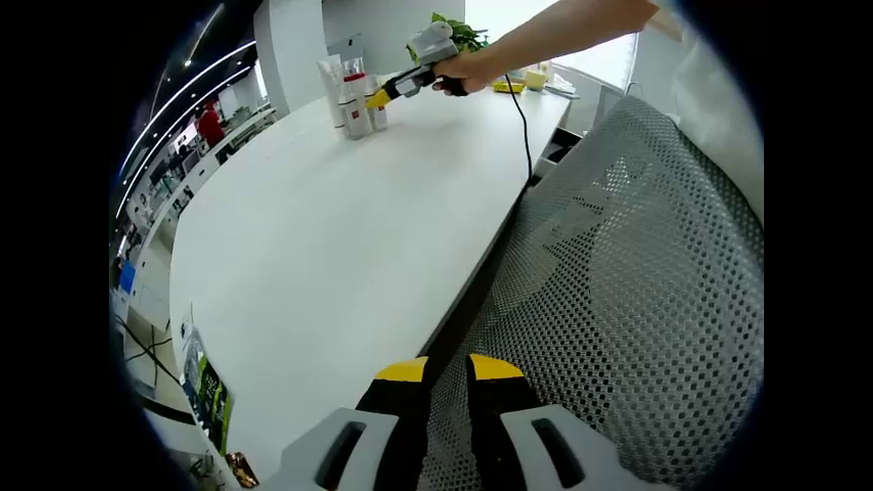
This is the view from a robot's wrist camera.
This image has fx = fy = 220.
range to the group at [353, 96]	0.27 metres
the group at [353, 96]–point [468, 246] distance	0.34 metres
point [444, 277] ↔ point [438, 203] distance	0.09 metres
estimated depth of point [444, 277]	0.18 metres
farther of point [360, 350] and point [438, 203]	point [438, 203]
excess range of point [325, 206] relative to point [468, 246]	0.04 metres
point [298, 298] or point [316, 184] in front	point [298, 298]
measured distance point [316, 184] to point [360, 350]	0.25 metres
